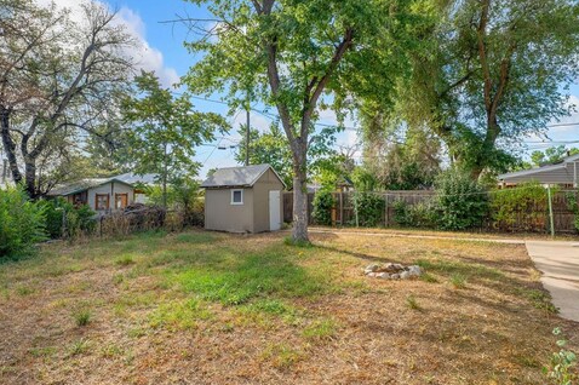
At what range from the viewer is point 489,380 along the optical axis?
2768 mm

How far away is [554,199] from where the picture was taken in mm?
10922

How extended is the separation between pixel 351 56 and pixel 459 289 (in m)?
6.52

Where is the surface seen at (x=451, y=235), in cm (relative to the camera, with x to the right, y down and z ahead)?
(557, 146, 1132)

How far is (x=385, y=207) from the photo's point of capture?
1389 centimetres

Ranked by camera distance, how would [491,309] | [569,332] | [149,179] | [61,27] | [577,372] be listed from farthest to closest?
1. [149,179]
2. [61,27]
3. [491,309]
4. [569,332]
5. [577,372]

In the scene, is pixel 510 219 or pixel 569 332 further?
pixel 510 219

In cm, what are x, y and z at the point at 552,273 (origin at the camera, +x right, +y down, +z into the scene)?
(497, 151, 616)

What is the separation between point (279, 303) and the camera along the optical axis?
4.71m

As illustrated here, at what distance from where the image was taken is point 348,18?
776cm

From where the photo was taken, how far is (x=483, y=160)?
45.5ft

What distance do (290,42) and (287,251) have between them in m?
5.37

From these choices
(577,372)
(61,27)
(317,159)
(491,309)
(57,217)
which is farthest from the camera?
(61,27)

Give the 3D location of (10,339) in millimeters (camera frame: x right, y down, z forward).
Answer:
(-3081, 1619, 3903)

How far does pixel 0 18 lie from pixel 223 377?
1445 cm

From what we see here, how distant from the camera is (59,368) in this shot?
3.22 meters

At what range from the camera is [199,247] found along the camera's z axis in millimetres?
9551

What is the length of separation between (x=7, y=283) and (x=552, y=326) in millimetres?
8378

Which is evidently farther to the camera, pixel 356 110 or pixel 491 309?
pixel 356 110

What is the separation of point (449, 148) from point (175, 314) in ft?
47.1

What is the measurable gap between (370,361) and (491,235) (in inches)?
403

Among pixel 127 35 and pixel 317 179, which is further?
pixel 127 35

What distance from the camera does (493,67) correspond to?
45.1 feet
